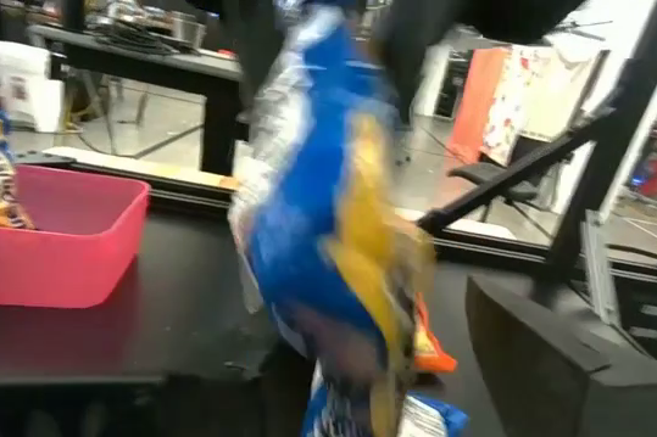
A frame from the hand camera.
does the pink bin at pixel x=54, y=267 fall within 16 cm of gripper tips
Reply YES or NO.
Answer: NO
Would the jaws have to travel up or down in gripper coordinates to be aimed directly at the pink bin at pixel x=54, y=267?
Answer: down
